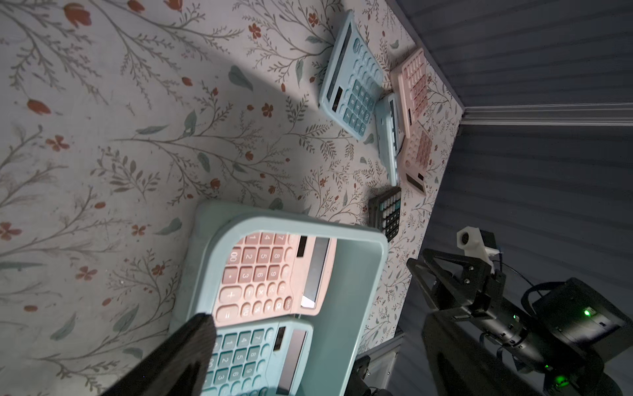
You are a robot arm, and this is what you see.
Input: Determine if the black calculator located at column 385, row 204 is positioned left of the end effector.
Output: no
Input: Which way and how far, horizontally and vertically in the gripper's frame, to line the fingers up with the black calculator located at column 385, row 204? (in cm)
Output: right: 15.0 centimeters, down: 13.8 centimeters
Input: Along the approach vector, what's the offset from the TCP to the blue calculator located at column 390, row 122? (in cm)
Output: 28.1 centimeters
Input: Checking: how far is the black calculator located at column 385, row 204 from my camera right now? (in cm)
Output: 47.5 centimeters
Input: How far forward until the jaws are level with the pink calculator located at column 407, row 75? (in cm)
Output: 40.4 centimeters
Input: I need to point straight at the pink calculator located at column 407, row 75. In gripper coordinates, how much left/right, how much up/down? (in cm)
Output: right: 17.2 centimeters, up: 9.2 centimeters
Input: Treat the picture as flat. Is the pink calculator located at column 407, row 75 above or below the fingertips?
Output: above
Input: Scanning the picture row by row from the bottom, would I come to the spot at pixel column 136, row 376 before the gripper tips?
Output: yes
